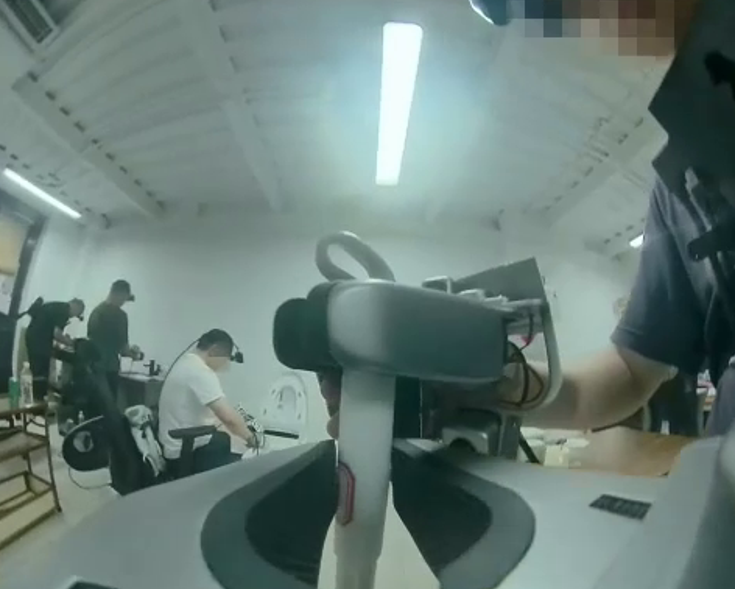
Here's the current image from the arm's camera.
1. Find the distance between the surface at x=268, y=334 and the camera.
Approximately 2.20 m.
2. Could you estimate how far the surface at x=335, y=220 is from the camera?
Close to 2.62 m.
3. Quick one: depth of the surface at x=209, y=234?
2.52 m from the camera.
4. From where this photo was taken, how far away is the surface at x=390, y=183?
Roughly 1.86 m.
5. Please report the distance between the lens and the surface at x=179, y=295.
About 2.27 m.
